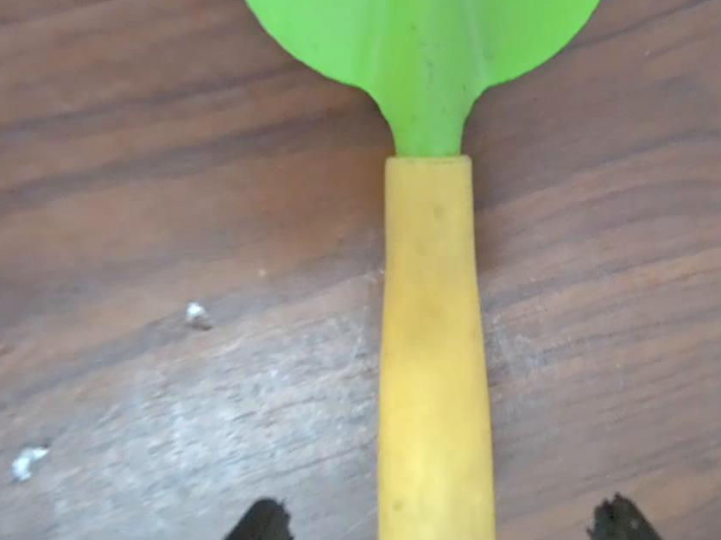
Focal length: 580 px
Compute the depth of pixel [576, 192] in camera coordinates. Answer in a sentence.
Pixel [576, 192] has a depth from the camera of 12.3 cm.

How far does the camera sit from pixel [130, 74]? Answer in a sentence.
The scene depth at pixel [130, 74] is 11.7 cm.

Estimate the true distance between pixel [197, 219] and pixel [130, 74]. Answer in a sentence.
Pixel [197, 219] and pixel [130, 74] are 3.0 cm apart.

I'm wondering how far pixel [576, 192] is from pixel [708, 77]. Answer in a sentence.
Taking depth into account, pixel [708, 77] and pixel [576, 192] are 3.6 cm apart.

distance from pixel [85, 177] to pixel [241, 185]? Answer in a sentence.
Pixel [241, 185] lies at a distance from pixel [85, 177] of about 3.1 cm.

